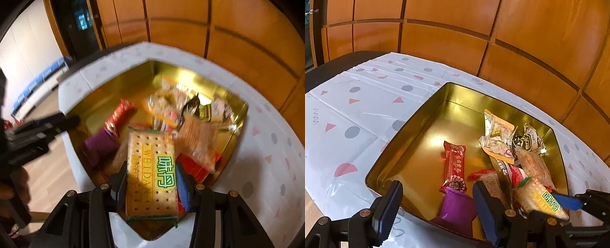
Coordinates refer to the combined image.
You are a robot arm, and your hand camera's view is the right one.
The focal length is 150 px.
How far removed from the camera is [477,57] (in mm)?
517

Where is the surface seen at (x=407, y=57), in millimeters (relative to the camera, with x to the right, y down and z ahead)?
(-195, -279, 548)

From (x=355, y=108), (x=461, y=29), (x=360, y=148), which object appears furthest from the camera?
(x=461, y=29)

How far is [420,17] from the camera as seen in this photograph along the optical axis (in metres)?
0.480

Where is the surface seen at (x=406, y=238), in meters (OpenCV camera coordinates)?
(-0.054, 0.130, 0.127)

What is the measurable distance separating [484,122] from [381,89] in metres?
0.262

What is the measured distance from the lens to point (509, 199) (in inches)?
7.13

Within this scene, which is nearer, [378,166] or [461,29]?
[378,166]

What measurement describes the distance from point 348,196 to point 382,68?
41.5cm

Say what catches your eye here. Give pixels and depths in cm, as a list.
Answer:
- nearby gold tin (417, 124): 23.4 cm

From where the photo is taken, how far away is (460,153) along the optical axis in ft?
0.701

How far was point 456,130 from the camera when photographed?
11.19 inches

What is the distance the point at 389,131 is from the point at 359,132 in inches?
2.17

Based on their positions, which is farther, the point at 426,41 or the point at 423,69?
the point at 426,41

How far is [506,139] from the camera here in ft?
0.855

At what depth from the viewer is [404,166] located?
196 millimetres

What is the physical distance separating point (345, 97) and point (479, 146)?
327mm

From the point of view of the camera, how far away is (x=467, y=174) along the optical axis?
21.9 cm
